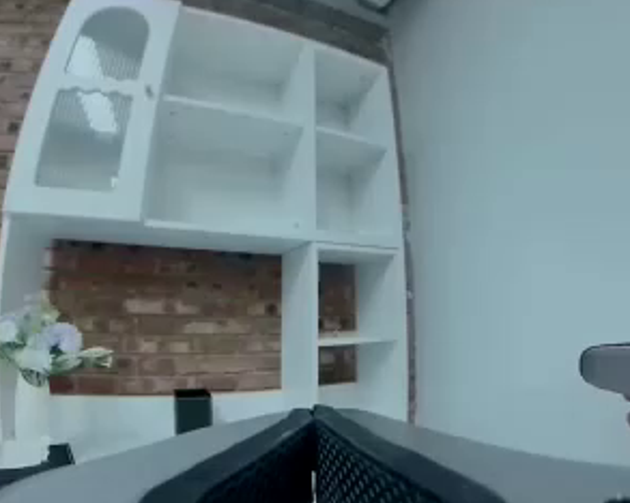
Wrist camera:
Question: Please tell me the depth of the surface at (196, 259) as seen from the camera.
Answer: 0.957 m.

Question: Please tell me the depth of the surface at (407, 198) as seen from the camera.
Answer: 1.389 m.

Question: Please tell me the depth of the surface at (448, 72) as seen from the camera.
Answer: 1.188 m.

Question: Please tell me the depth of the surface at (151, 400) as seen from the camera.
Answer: 0.770 m.

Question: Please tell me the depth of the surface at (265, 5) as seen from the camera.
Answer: 1.230 m.

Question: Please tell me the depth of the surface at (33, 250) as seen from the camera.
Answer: 0.636 m.

